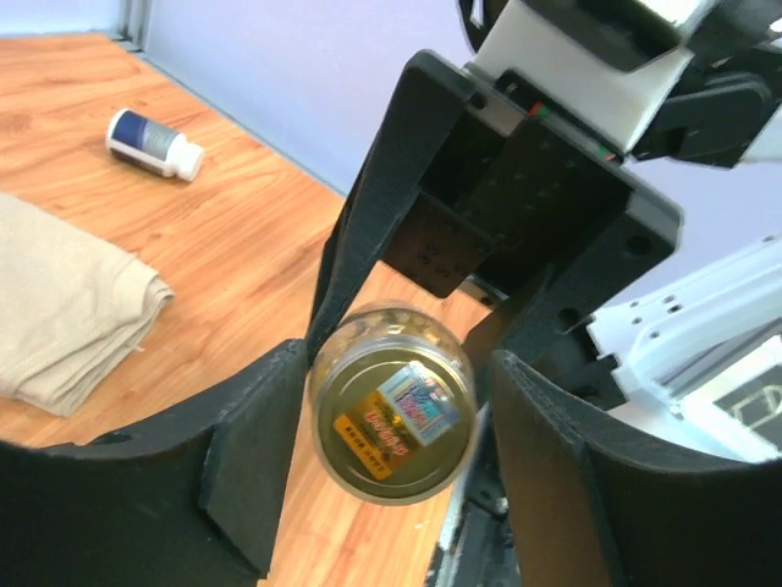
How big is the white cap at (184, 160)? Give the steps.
Real size ≈ 3.9 cm
Endpoints: (177, 175), (193, 143)
Apparent size = √((193 - 177)² + (175 - 143)²) = 36 px
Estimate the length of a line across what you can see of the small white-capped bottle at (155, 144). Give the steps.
Real size ≈ 5.0 cm
Endpoints: (145, 167), (164, 125)
Apparent size = √((164 - 145)² + (167 - 125)²) = 46 px
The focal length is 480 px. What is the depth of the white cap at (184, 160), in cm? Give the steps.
Depth = focal length × real size / apparent size = 480 × 3.9 / 36 = 52.0 cm
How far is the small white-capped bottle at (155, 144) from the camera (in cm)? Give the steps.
Depth = focal length × real size / apparent size = 480 × 5.0 / 46 = 52.2 cm
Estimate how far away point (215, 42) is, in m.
0.730
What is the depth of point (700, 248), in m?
0.643
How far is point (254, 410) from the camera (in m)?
0.101
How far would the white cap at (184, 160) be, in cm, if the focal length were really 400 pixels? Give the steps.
Depth = focal length × real size / apparent size = 400 × 3.9 / 36 = 43.3 cm
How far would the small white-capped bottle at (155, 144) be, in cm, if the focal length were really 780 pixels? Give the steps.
Depth = focal length × real size / apparent size = 780 × 5.0 / 46 = 84.8 cm
